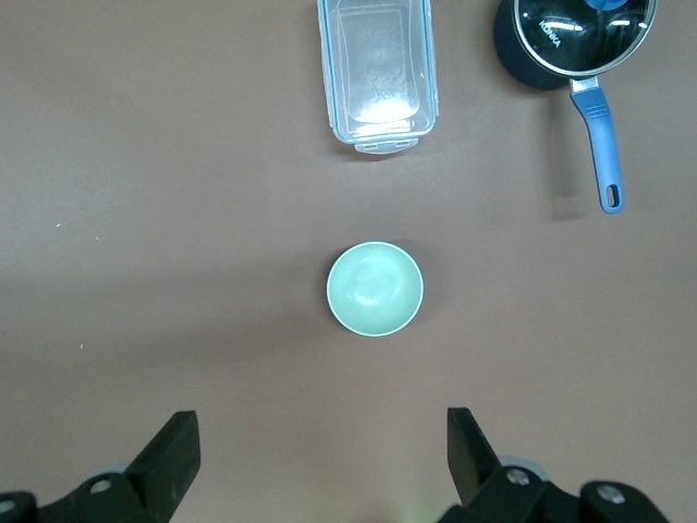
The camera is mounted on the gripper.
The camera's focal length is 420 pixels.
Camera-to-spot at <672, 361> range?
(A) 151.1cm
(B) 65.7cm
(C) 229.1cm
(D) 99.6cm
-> B
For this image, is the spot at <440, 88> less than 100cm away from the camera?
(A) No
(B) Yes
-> B
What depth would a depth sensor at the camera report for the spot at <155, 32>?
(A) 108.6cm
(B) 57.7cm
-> B
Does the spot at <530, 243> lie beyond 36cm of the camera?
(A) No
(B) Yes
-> B
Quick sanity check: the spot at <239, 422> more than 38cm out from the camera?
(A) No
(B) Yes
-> B
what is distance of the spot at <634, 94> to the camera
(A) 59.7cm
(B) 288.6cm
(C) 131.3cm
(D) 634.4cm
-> A
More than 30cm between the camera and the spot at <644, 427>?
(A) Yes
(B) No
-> A
